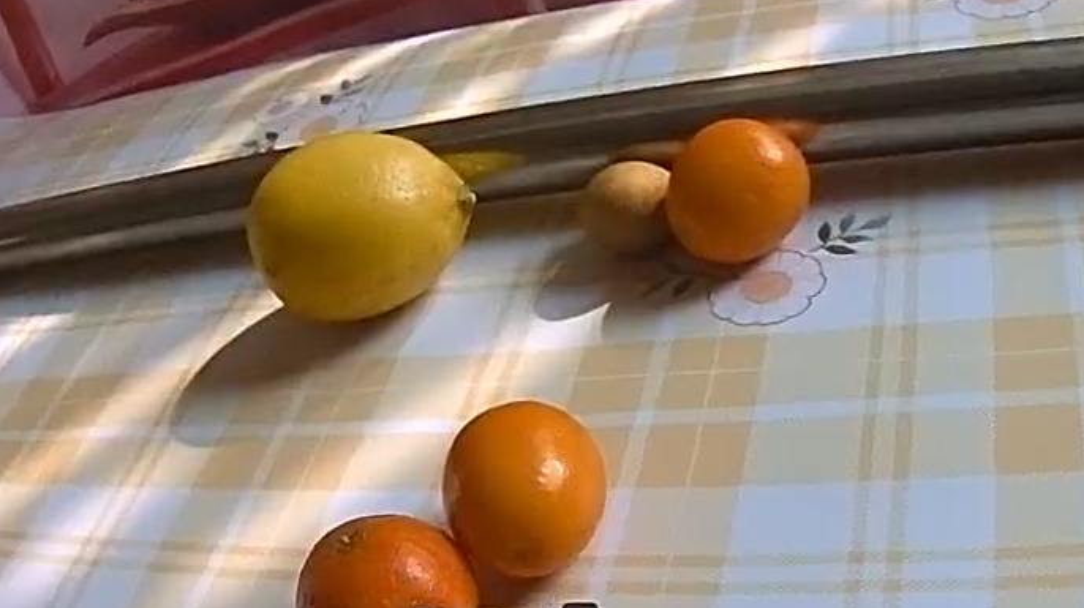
<question>Working left-to-right across the frame, which of the yellow fruit at pixel 357,225 and the small tan fruit at pixel 620,210 gets handled last, the small tan fruit at pixel 620,210 or the yellow fruit at pixel 357,225?
a: the small tan fruit b: the yellow fruit</question>
<answer>a: the small tan fruit</answer>
<question>From the camera's viewpoint, should the yellow fruit at pixel 357,225 be moved left or right to close the sideways gap to the small orange at pixel 523,480?
a: right b: left</question>
<answer>a: right</answer>
<question>If paint floods the photo upward from the bottom, does the small orange at pixel 523,480 stay clear of it longer than the small tan fruit at pixel 620,210?
a: yes b: no</question>
<answer>b: no</answer>
